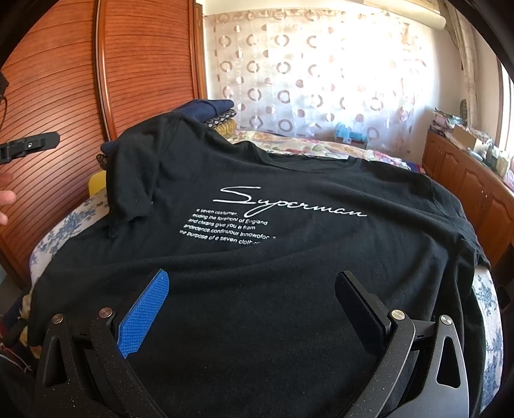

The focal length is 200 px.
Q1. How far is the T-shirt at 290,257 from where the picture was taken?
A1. 17.2 centimetres

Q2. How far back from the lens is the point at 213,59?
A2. 175.8 centimetres

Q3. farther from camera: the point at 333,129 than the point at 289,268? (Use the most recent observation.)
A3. yes

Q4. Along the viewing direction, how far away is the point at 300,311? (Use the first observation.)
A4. 12.8 centimetres

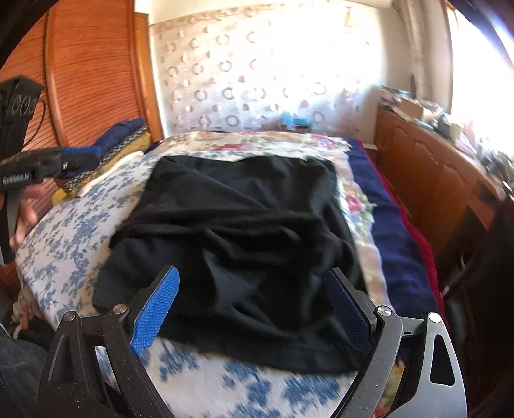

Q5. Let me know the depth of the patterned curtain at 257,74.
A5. 170.5 centimetres

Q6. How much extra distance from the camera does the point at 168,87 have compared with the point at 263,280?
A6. 169.2 centimetres

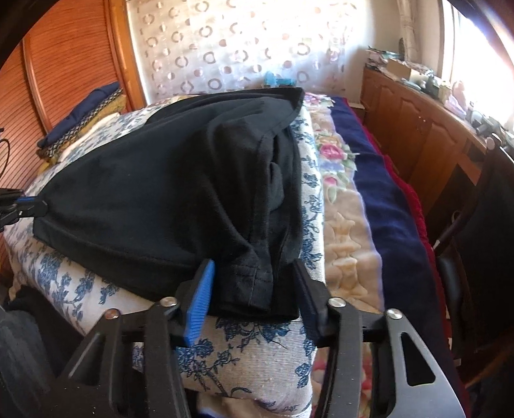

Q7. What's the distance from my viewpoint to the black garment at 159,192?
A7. 15.2 centimetres

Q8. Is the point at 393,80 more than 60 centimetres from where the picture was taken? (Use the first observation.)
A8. yes

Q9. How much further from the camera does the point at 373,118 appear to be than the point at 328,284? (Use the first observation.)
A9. 144.3 centimetres

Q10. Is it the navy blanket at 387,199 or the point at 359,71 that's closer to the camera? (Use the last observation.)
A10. the navy blanket at 387,199

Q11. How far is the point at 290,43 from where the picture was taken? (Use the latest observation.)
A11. 143.2 centimetres

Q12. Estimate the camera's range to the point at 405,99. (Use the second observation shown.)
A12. 115.2 centimetres

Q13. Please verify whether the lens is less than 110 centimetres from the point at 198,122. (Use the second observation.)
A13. no

